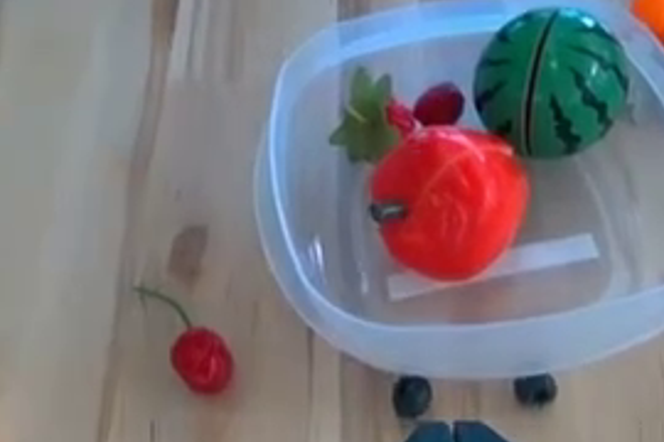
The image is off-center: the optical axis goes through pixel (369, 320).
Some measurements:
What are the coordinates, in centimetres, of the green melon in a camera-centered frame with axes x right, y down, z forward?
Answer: 6.5, -10.1, 32.0
